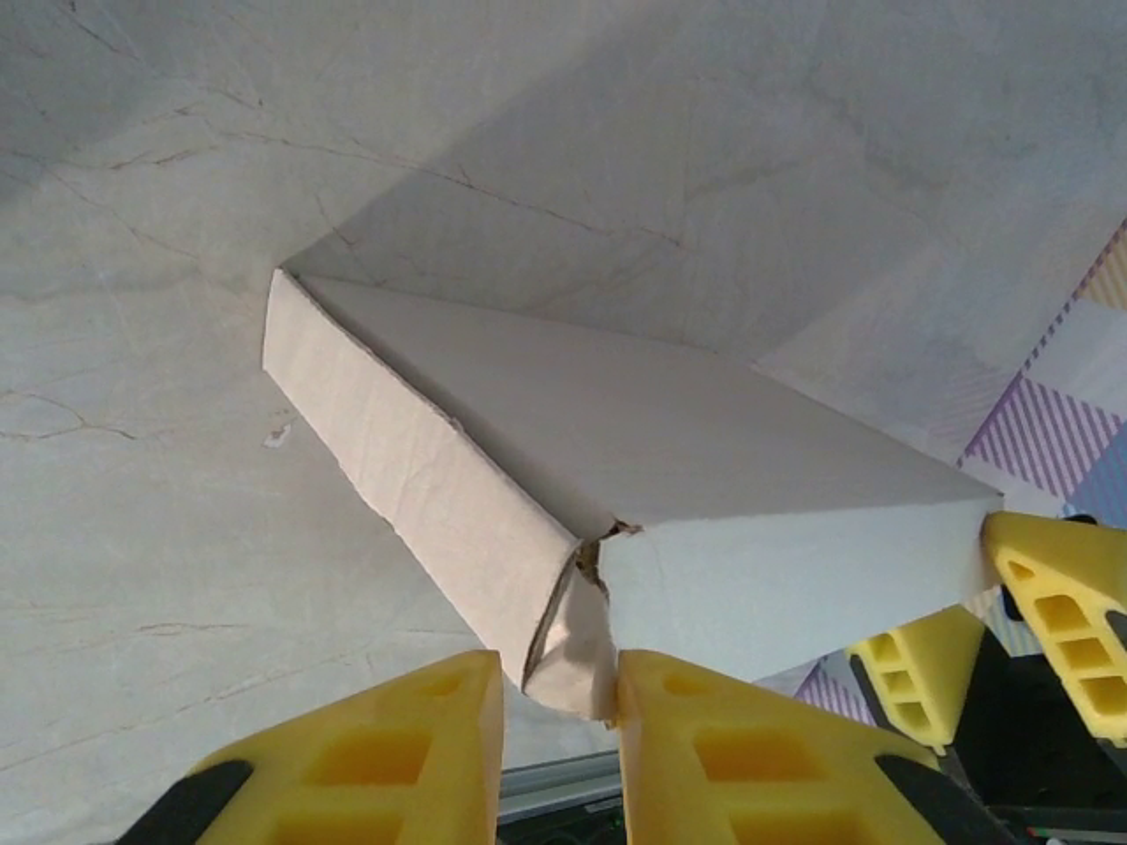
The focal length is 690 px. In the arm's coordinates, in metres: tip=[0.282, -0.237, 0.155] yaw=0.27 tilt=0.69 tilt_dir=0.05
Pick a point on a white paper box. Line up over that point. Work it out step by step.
White paper box: pixel (705, 442)
Going straight down, the gripper lands at: (507, 631)
Gap right in the picture: about 0.068 m
Gap up in the picture: about -0.009 m, after correcting for the viewing angle (in raw pixels, the point is above the landing spot)
Picture right, in the arm's axes = (cos(yaw), sin(yaw)) = (cos(0.27), sin(0.27)) = (0.964, 0.267)
Picture up, in the arm's axes = (-sin(yaw), cos(yaw)) = (-0.267, 0.964)
Move = gap right * picture right + gap up * picture up = 0.068 * (0.964, 0.267) + (-0.009) * (-0.267, 0.964) = (0.068, 0.009) m
New position = tip + move = (0.282, -0.237) + (0.068, 0.009) = (0.350, -0.228) m
Length of the move = sqrt(0.068^2 + 0.009^2) = 0.069 m
Lined up to begin with (within 0.02 m)? 0.069 >= 0.02, so no
